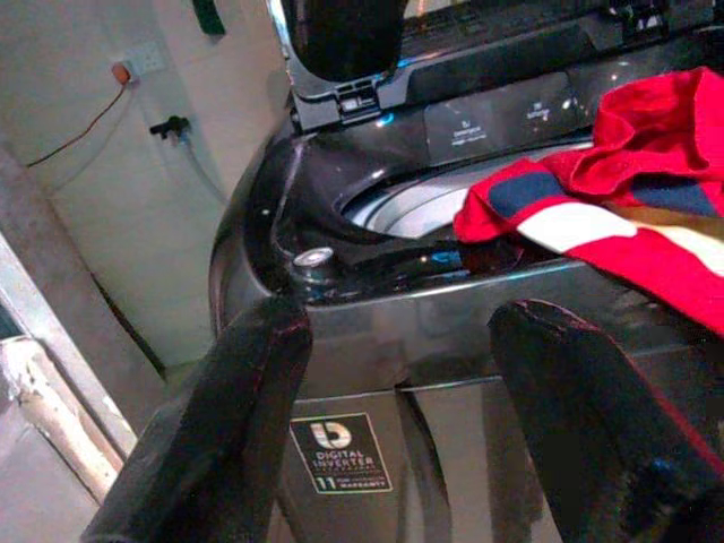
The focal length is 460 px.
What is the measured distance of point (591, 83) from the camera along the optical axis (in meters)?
0.529

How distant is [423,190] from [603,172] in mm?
377

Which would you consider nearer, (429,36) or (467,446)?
(467,446)

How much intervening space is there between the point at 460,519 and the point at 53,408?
21.4cm

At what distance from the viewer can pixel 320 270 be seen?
0.243 m

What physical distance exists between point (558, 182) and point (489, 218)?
41mm

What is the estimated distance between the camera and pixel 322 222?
0.371 metres

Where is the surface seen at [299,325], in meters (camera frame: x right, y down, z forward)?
(-0.013, 0.011, 0.093)

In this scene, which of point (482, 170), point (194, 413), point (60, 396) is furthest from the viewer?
point (482, 170)

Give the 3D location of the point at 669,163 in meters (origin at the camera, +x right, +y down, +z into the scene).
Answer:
(0.123, -0.044, 0.187)

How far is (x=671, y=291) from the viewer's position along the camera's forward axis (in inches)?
6.70

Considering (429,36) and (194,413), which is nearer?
(194,413)

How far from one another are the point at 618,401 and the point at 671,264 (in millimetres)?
138

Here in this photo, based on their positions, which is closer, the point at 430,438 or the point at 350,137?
the point at 430,438

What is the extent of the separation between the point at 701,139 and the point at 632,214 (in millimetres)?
38

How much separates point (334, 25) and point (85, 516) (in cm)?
46.8

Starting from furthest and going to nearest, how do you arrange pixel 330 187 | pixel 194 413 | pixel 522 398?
pixel 330 187 > pixel 522 398 > pixel 194 413

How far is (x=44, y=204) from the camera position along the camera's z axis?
20.4 cm

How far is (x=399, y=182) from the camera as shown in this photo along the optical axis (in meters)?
0.551

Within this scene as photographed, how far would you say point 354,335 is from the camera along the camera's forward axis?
0.711ft

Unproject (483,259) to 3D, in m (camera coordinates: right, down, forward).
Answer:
(0.058, -0.005, 0.228)

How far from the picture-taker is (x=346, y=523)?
273mm

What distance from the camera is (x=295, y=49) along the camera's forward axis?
0.496 metres
